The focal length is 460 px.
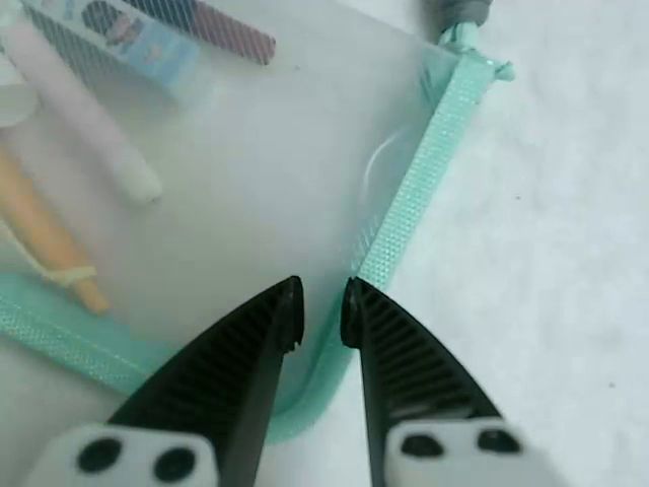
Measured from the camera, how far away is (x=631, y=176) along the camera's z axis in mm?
145

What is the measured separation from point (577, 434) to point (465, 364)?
0.125ft

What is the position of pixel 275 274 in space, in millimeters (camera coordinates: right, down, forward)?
(-19, 10, 145)

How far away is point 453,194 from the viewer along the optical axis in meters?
0.146

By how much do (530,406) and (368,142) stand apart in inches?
3.77

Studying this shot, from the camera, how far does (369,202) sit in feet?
0.482

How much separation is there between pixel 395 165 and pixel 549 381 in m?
0.081

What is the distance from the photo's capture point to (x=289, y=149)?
0.488ft

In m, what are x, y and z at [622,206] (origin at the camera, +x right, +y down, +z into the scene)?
(0.090, -0.012, 0.144)

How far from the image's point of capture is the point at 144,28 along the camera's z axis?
0.152 meters

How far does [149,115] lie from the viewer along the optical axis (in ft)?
0.495

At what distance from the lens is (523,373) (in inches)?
5.51

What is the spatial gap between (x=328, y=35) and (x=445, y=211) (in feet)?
0.230

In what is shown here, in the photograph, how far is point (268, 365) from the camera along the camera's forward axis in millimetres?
107

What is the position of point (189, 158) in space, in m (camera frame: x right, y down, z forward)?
(-0.047, -0.028, 0.149)

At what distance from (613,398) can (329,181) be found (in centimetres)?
10.9

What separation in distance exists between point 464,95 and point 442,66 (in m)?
0.020

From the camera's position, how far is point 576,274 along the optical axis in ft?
0.468
